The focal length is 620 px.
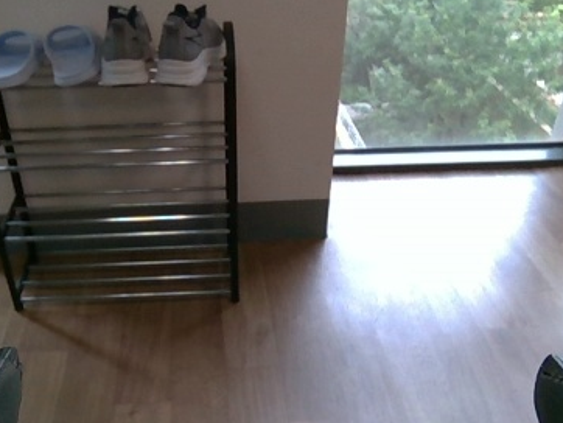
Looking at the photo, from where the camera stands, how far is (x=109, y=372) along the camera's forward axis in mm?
1087

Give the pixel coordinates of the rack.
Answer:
(120, 216)

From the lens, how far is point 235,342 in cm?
117.4

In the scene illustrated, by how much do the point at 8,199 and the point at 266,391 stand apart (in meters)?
0.729

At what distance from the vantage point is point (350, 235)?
1521 mm

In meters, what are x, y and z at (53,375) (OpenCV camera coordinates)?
(-0.409, 0.295, 1.072)

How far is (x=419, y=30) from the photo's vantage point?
1699 mm

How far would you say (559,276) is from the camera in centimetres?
142.9

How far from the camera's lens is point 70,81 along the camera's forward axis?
1.117 meters

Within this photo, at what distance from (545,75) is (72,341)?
57.57 inches

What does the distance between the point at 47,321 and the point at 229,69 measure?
0.609 meters

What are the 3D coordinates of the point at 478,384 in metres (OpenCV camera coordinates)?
(0.351, 0.312, 1.131)

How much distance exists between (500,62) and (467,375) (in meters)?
0.987

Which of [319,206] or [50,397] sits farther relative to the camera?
[319,206]

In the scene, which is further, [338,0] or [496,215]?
[496,215]

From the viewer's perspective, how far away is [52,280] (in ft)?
4.300

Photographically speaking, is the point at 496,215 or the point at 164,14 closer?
the point at 164,14

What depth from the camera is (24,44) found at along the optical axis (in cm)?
110.9
